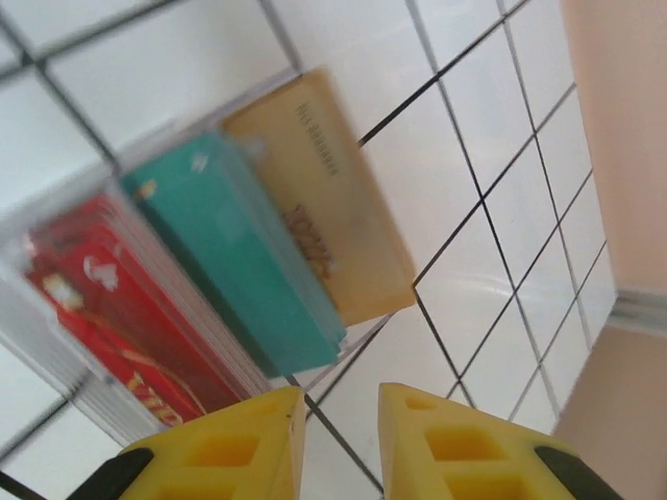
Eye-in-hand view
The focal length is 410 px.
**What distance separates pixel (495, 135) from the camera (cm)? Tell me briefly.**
It's 32.2 cm away.

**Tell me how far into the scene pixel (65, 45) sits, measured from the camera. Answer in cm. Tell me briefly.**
Its depth is about 14.4 cm.

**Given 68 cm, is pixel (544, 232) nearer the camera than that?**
Yes.

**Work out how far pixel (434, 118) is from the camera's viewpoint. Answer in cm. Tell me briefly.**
About 27.3 cm.

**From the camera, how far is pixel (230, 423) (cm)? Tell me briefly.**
Estimated at 7.2 cm.

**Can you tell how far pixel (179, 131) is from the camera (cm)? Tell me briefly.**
17.1 cm or so.

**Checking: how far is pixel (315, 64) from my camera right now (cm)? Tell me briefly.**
Somewhere near 21.0 cm.

